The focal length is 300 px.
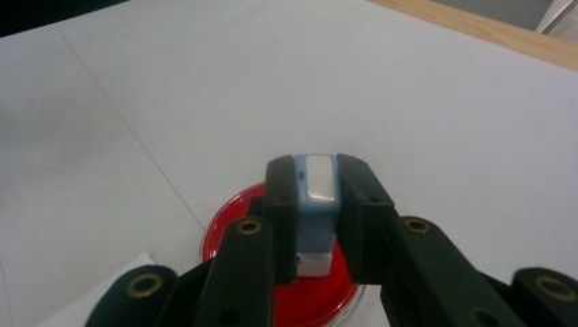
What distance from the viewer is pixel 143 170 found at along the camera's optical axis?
7.58 inches

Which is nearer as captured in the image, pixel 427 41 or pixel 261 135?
pixel 261 135

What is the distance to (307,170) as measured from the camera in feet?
0.308

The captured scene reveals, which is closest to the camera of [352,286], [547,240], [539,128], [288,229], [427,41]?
[288,229]

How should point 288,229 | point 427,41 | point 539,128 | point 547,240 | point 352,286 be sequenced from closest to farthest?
1. point 288,229
2. point 352,286
3. point 547,240
4. point 539,128
5. point 427,41

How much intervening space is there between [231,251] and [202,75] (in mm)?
230

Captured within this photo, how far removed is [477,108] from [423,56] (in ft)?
0.247

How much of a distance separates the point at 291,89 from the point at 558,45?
281mm

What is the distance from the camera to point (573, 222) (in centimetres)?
15.4

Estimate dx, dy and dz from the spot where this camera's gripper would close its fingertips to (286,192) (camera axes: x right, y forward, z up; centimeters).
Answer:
(-0.9, -3.2, -0.1)

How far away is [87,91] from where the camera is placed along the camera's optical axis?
9.98 inches

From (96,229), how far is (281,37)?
9.20 inches

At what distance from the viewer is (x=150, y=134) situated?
0.707ft

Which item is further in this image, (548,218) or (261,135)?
(261,135)

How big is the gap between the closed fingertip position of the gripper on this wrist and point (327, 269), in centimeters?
4.1

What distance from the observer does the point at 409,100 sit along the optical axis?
0.225 m

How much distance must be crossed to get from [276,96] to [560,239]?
19.4 cm

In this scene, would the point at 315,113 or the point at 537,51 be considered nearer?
the point at 315,113

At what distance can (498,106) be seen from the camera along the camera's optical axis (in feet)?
0.705

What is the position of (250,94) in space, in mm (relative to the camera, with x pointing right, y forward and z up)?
(-31, 239, 55)

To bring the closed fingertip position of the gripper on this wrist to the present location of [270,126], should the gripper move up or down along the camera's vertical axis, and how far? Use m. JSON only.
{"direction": "up", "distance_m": 0.033}

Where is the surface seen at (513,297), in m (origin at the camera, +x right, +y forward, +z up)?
(0.044, 0.058, -0.026)

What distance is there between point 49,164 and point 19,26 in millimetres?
274

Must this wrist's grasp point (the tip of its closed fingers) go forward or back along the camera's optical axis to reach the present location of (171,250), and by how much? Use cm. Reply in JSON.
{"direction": "forward", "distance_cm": 4.3}

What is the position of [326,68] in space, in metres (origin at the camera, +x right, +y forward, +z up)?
(0.033, 0.258, 0.082)

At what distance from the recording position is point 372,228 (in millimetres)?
74

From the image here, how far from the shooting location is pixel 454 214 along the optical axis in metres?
0.160
